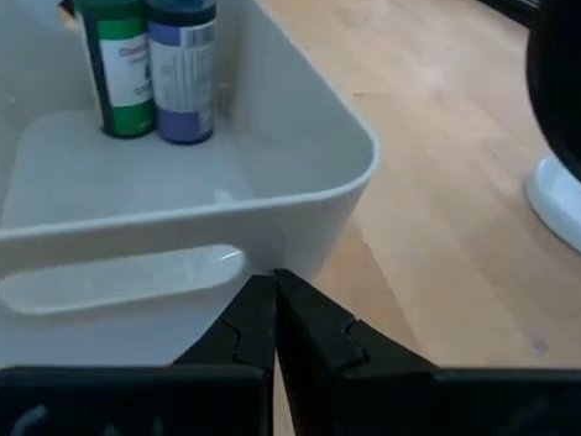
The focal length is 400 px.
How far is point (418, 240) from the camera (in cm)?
19.7
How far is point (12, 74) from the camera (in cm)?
22.6
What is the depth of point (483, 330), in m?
0.162
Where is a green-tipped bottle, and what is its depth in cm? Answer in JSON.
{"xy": [110, 10], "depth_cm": 18.3}
